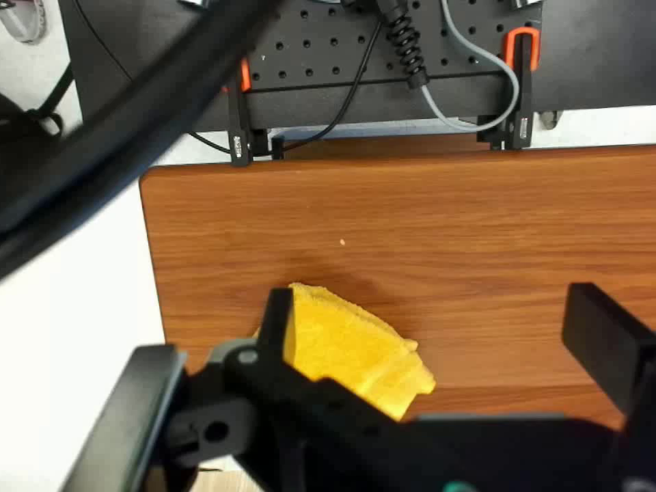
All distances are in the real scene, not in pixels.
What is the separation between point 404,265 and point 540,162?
6.20 inches

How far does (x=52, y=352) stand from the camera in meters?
1.239

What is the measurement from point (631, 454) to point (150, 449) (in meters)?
0.077

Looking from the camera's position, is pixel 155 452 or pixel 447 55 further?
pixel 447 55

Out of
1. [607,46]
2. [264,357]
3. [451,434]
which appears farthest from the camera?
[607,46]

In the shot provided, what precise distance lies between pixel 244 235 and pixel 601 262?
348mm

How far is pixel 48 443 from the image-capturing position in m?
1.329

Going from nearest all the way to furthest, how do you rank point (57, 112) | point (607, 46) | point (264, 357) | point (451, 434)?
point (451, 434) < point (264, 357) < point (607, 46) < point (57, 112)

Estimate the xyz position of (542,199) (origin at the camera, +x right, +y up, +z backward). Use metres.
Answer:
(0.200, 0.044, -0.461)

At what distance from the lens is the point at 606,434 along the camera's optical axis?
0.089 meters

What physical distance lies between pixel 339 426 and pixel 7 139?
50.12 inches

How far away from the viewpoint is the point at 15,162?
113.5 cm

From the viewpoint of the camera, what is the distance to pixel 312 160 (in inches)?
18.57

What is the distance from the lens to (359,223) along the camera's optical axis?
479mm

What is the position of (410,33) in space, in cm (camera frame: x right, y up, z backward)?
(6.9, 17.8, -41.9)

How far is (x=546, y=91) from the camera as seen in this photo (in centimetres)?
44.5

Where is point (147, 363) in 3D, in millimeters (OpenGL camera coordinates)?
(-39, -26, -110)

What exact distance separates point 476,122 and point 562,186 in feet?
0.329

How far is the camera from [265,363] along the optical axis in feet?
0.372

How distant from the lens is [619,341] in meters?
0.129

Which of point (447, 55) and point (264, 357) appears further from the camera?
point (447, 55)

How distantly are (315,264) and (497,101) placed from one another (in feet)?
0.745
